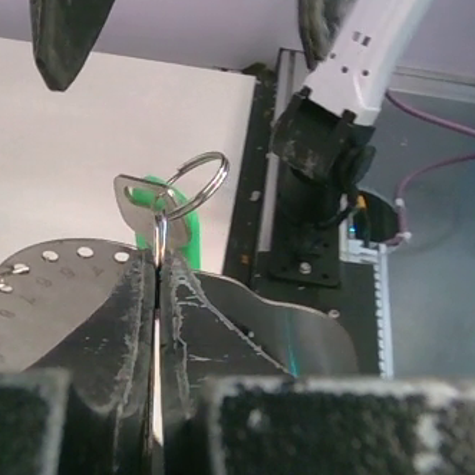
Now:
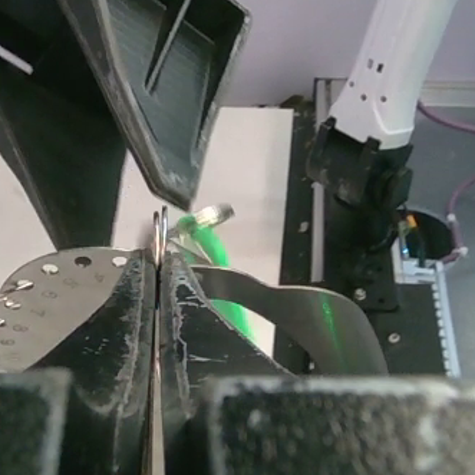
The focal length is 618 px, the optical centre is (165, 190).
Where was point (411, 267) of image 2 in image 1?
[356, 247]
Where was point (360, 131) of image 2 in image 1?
[337, 103]
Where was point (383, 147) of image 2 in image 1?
[358, 122]
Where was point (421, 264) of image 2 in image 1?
[365, 245]
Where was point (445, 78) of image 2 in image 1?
[409, 65]
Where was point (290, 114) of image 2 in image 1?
[252, 81]
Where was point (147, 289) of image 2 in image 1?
on the gripper
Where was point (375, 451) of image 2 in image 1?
on the gripper
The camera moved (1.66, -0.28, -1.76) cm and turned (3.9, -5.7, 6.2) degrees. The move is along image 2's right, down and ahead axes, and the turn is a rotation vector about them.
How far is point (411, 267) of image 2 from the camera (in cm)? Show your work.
Match in image 1: (356, 247)
Lens distortion: small
Without the rotation = (356, 247) rotated by (-3.9, 5.7, -6.2) degrees = (435, 267)
Shift in x = 435 − 411 = 24 px
Pixels from centre = 435 − 165 = 270 px
Depth = (focal length × move right − pixels from centre × move ahead) ÷ shift = (618 × 1.66 − 270 × (-1.76)) ÷ 24 = (1025.88 − (-475.2)) ÷ 24 = 1501.08 ÷ 24 = 62.5 cm
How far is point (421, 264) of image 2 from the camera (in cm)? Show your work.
Match in image 1: (365, 245)
Lens distortion: small
Without the rotation = (365, 245) rotated by (-3.9, 5.7, -6.2) degrees = (445, 264)
Shift in x = 445 − 421 = 24 px
Pixels from centre = 445 − 165 = 280 px
Depth = (focal length × move right − pixels from centre × move ahead) ÷ shift = (618 × 1.66 − 280 × (-1.76)) ÷ 24 = (1025.88 − (-492.8)) ÷ 24 = 1518.68 ÷ 24 = 63.3 cm
